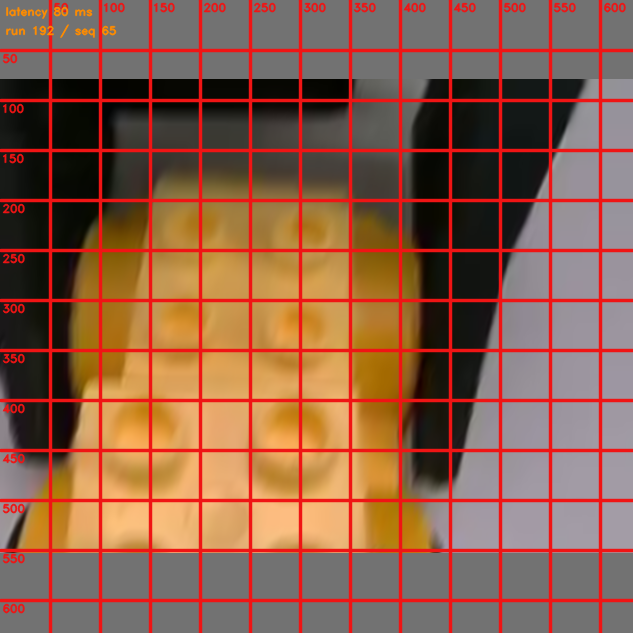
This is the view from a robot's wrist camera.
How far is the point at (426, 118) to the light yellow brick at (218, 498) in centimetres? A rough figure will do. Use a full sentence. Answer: The real-world distance between the point at (426, 118) and the light yellow brick at (218, 498) is approximately 10 cm.
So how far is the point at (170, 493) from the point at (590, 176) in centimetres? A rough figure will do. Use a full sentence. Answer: distance from the point at (170, 493) to the point at (590, 176) is roughly 14 cm
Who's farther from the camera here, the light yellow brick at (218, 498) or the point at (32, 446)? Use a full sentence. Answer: Of the light yellow brick at (218, 498) and the point at (32, 446), the one farther from the camera is the point at (32, 446).
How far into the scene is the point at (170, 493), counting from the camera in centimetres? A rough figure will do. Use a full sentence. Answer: The camera is separated from the point at (170, 493) by 9 cm.
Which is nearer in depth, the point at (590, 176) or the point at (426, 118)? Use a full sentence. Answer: Looking at the point at (590, 176) and the point at (426, 118), the camera sits closer to the point at (426, 118).
